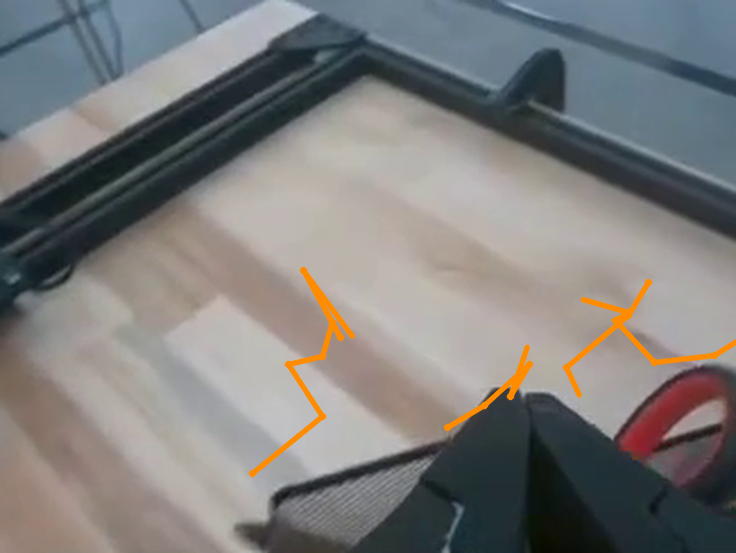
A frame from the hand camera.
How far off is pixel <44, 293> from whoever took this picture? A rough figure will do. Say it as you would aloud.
Four hundred ninety-two millimetres
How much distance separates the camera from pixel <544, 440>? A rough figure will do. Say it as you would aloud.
Eighty-five millimetres
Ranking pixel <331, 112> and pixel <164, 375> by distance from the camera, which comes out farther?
Pixel <331, 112>
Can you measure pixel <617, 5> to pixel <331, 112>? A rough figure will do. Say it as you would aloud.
Two thousand sixty-four millimetres
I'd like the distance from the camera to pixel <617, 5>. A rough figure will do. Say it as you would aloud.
Two thousand three hundred seventeen millimetres
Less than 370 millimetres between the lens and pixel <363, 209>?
No
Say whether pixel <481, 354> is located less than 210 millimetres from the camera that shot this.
No
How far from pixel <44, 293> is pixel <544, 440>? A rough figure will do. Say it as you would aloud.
Four hundred sixty-five millimetres
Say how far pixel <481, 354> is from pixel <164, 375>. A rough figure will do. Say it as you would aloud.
One hundred seventy-nine millimetres
